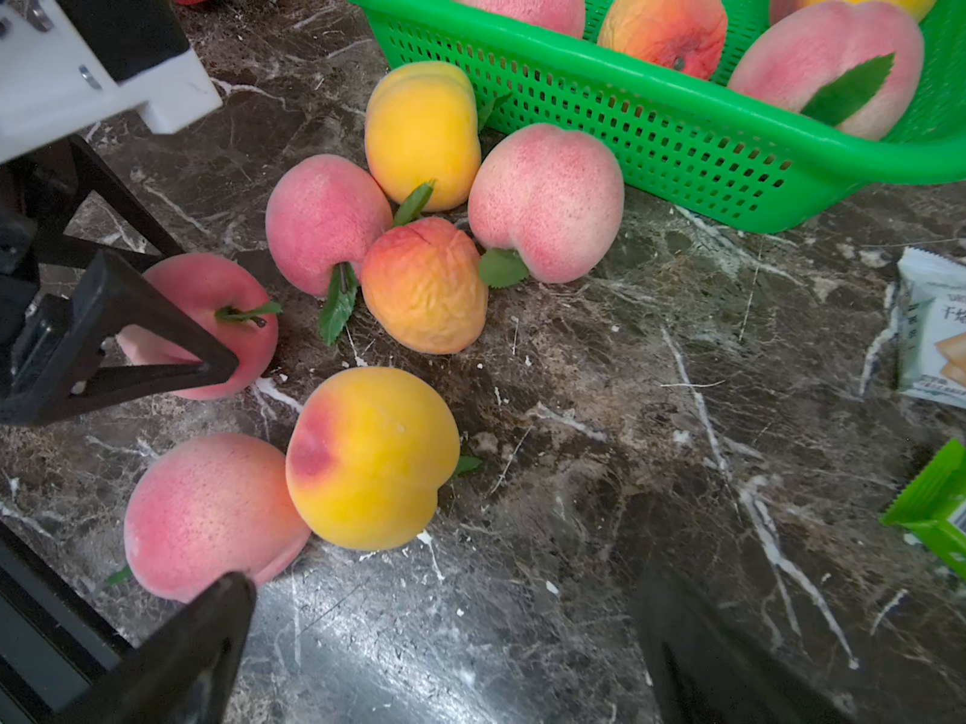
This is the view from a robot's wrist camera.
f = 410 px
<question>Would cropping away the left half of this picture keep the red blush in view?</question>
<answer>No</answer>
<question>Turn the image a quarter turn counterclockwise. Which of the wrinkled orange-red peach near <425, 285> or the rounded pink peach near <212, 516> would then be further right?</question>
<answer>The rounded pink peach</answer>
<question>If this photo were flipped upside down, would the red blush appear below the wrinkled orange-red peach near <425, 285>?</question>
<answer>No</answer>
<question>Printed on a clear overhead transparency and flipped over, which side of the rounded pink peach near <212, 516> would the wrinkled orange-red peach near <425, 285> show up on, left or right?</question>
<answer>Left</answer>
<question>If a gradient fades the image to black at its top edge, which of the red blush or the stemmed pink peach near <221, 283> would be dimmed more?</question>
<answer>The stemmed pink peach</answer>
